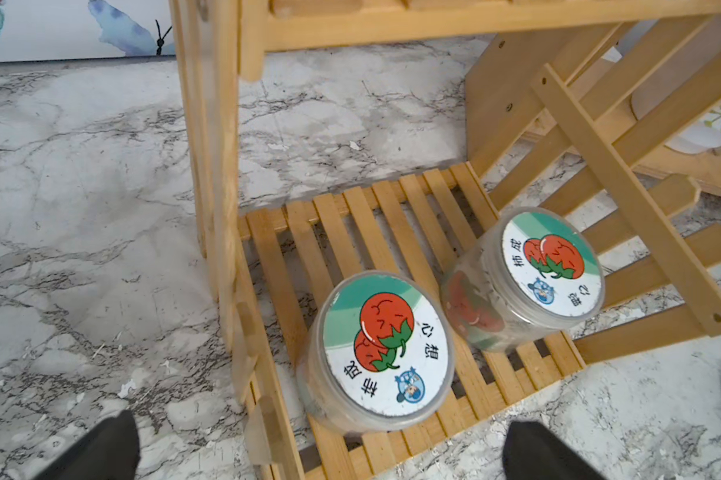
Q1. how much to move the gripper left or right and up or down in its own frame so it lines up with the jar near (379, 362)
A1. 33 mm right; 81 mm down.

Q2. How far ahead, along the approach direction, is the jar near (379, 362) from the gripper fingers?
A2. 99 mm.

